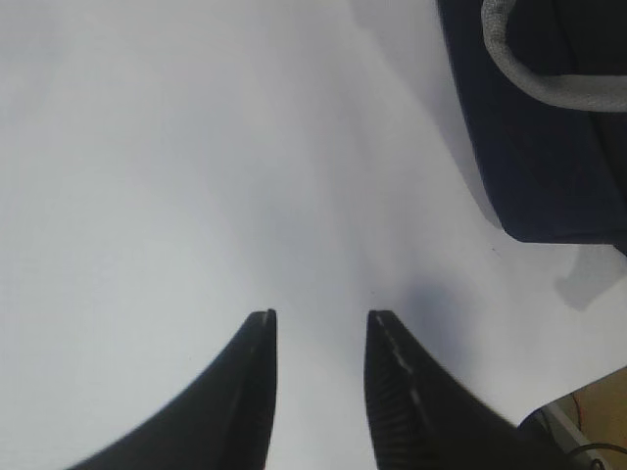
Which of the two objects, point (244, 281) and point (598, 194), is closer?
point (598, 194)

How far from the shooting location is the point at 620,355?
38.6 cm

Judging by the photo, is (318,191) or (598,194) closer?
(598,194)

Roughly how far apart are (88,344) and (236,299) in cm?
10.4

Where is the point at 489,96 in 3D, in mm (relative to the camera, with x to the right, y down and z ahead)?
(113, -79, 311)

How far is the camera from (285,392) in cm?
35.1

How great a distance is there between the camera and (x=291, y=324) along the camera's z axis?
353mm

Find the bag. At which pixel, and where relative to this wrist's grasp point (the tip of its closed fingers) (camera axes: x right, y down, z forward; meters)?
[534,158], offset (0.127, -0.071, 0.165)

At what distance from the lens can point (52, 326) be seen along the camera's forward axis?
332 millimetres

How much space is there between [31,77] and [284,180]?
0.19m

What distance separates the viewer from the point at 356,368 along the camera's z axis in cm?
35.8

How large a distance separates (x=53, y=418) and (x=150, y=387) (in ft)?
0.22

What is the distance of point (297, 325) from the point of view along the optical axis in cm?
35.4

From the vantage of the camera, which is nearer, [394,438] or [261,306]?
[394,438]

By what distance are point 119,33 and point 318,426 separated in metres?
0.32

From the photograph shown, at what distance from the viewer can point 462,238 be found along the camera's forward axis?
0.37 meters

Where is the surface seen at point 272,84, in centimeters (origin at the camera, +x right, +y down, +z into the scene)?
(-3.0, -9.9, 35.5)

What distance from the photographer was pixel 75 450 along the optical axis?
13.08 inches
